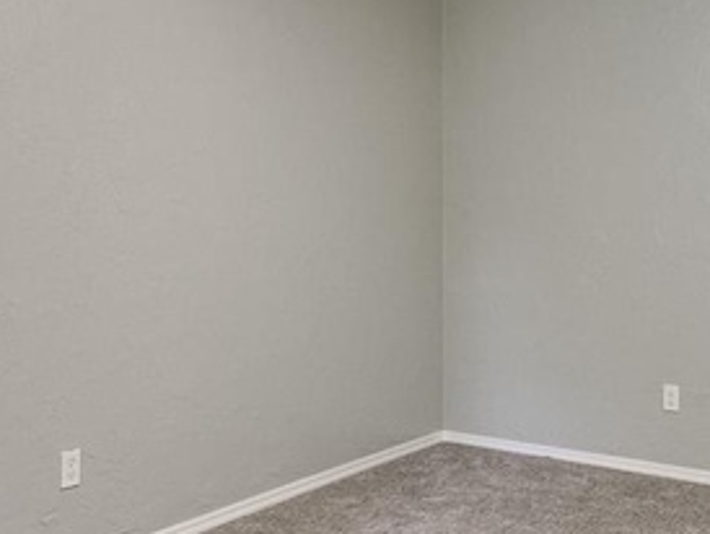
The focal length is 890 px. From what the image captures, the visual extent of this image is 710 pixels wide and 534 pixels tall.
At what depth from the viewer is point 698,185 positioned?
3.67 meters

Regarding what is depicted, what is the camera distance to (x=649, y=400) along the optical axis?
3.85 meters

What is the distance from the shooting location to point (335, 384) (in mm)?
3956

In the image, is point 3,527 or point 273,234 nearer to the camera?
point 3,527

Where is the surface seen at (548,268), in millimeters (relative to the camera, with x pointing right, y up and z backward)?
(923, -6, -4162)

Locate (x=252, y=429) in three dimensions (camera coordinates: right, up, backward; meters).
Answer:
(-0.38, -0.62, -3.59)

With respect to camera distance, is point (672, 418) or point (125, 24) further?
point (672, 418)

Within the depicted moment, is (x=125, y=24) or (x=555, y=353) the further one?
(x=555, y=353)

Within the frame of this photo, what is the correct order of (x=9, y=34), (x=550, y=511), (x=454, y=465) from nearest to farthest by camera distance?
(x=9, y=34) → (x=550, y=511) → (x=454, y=465)

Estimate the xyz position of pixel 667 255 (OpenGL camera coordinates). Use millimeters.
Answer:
(1373, 50, -3775)

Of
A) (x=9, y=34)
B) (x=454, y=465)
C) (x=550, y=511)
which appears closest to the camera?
(x=9, y=34)

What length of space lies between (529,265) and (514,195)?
0.35m

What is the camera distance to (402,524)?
3.34m

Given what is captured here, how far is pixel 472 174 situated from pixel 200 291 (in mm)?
1630

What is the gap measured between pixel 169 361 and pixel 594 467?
1.93 meters

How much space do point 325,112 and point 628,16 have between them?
1.41m

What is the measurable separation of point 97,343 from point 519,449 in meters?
2.11

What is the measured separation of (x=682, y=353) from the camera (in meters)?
3.74

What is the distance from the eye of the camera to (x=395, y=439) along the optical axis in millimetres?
4278

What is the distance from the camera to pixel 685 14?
365 cm

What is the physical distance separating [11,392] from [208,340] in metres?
0.75

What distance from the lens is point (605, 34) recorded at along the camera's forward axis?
390cm

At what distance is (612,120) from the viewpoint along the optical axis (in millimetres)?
3909
